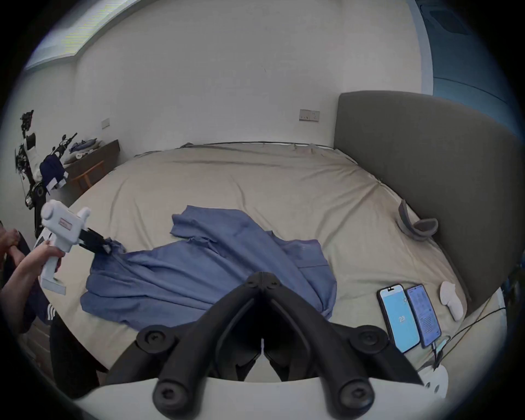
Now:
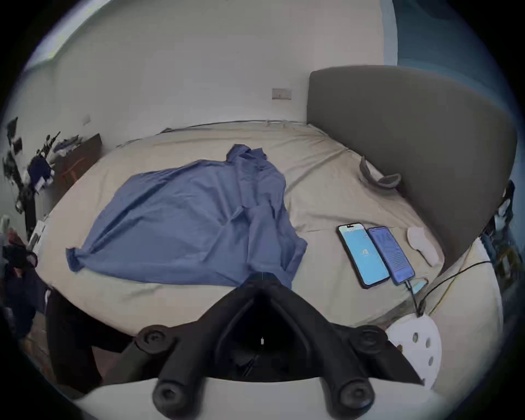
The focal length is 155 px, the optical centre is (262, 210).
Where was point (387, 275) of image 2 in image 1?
[418, 340]
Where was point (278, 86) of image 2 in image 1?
[306, 107]
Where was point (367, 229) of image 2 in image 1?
[405, 290]
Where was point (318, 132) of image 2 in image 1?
[347, 159]
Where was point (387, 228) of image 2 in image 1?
[423, 286]
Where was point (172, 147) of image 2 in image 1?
[193, 167]
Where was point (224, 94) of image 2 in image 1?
[249, 112]
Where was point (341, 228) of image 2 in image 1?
[382, 292]
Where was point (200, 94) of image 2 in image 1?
[224, 110]
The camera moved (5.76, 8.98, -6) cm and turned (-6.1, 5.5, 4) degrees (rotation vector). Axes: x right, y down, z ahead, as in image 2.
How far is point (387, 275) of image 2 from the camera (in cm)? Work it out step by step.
In image 1: (418, 340)
Lens distortion: too large to triangulate
Estimated depth ≈ 23.7 cm
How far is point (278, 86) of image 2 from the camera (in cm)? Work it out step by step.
In image 1: (306, 107)
Lens distortion: too large to triangulate
Estimated depth ≈ 108.6 cm
